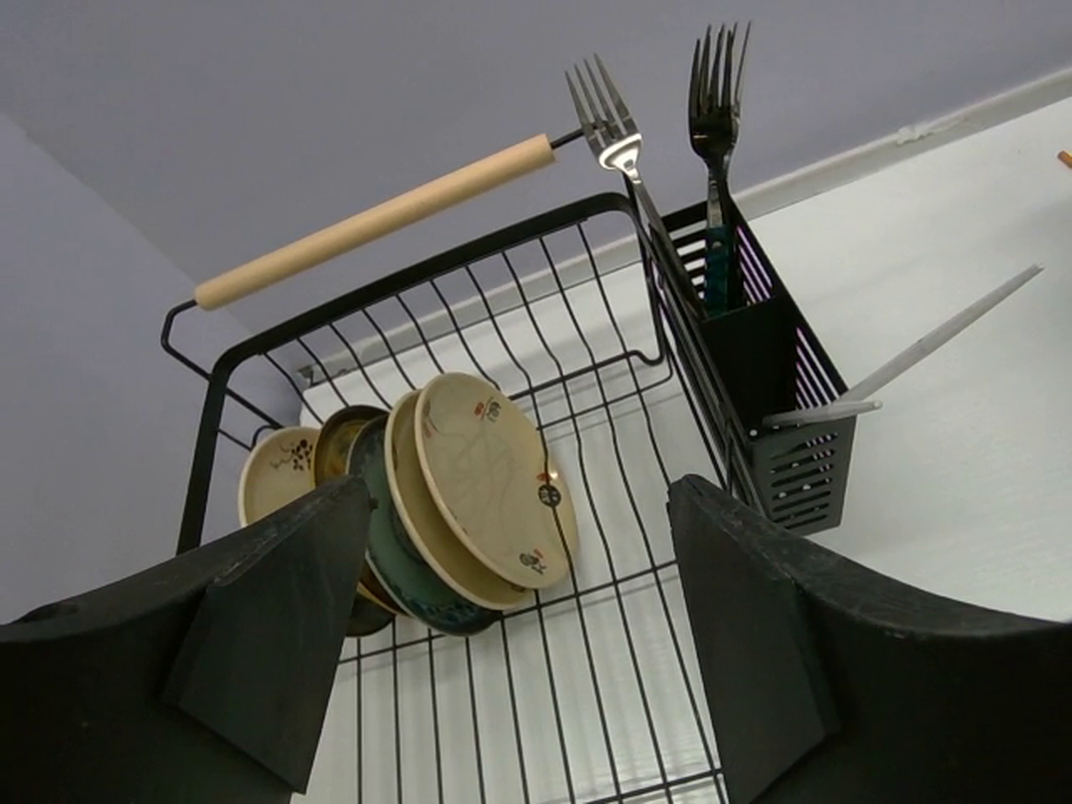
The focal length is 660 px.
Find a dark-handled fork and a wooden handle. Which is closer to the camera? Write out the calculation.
Dark-handled fork: pixel (716, 82), depth: about 32.5 cm
Wooden handle: pixel (530, 154), depth: about 38.4 cm
Comparison: 32.5 < 38.4
Closer: dark-handled fork
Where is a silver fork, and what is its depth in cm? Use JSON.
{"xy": [612, 134], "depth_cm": 34.6}
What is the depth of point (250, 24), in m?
0.429
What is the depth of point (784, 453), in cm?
28.5
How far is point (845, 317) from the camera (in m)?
0.478
